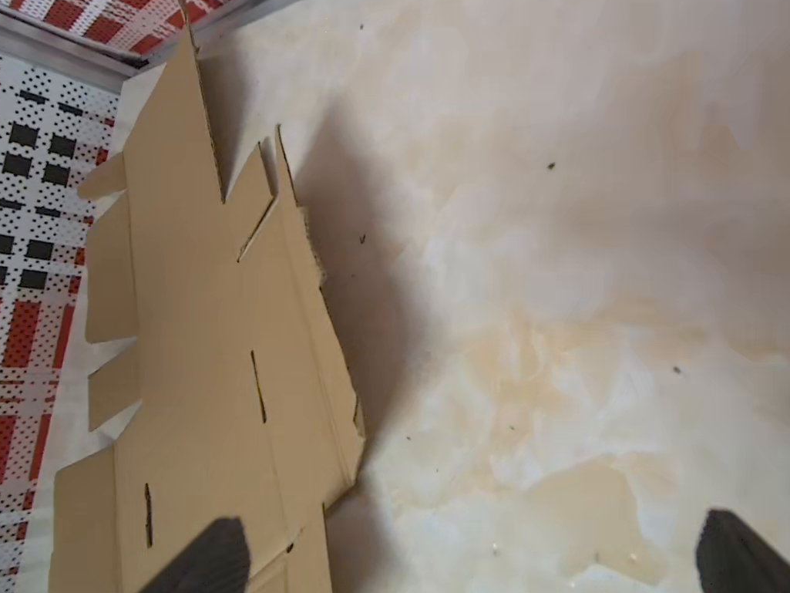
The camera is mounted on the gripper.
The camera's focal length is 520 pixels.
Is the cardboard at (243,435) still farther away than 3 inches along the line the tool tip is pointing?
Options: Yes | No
Yes
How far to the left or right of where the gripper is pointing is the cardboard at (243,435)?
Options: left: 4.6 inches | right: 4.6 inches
left: 4.6 inches
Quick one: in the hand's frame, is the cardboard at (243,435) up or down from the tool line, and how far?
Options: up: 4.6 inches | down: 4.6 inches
down: 4.6 inches
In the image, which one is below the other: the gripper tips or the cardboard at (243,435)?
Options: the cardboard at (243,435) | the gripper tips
the gripper tips
